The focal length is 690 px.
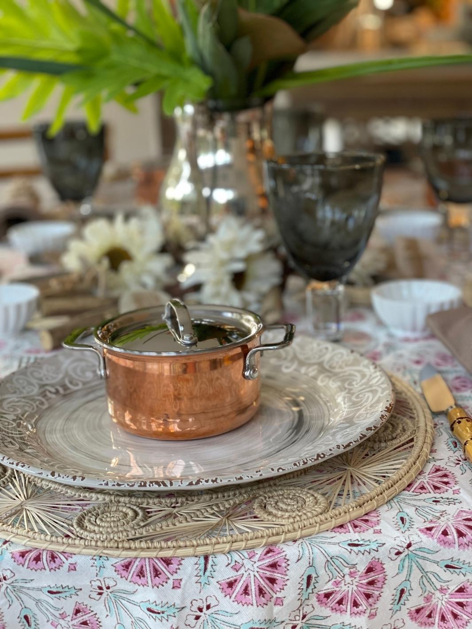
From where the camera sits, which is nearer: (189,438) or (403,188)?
(189,438)

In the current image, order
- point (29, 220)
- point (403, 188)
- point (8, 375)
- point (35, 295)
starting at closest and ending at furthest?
1. point (8, 375)
2. point (35, 295)
3. point (29, 220)
4. point (403, 188)

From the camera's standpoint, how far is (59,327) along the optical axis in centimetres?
64

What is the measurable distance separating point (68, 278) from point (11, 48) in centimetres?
30

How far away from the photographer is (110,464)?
39 cm

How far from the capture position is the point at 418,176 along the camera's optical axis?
1674 millimetres

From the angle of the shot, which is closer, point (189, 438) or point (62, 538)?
point (62, 538)

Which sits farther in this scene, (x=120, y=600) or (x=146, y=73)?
(x=146, y=73)

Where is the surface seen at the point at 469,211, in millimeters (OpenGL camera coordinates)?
(336, 149, -995)

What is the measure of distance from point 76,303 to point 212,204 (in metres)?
0.19

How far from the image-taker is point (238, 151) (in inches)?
31.0

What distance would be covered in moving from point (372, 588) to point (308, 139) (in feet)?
3.31

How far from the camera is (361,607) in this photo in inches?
13.3

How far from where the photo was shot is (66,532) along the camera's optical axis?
34cm

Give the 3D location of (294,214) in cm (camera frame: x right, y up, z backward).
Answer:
(5, 9, -61)

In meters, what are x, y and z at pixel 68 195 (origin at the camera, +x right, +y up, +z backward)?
(-0.25, 0.18, -1.04)

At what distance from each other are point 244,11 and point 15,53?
0.33 m

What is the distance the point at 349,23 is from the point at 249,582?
3595 millimetres

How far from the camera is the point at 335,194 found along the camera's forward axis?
1.93ft

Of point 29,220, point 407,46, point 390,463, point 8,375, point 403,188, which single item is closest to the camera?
point 390,463

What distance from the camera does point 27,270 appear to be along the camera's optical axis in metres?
0.94

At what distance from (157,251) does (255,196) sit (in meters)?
0.13

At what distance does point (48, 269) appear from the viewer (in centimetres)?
94
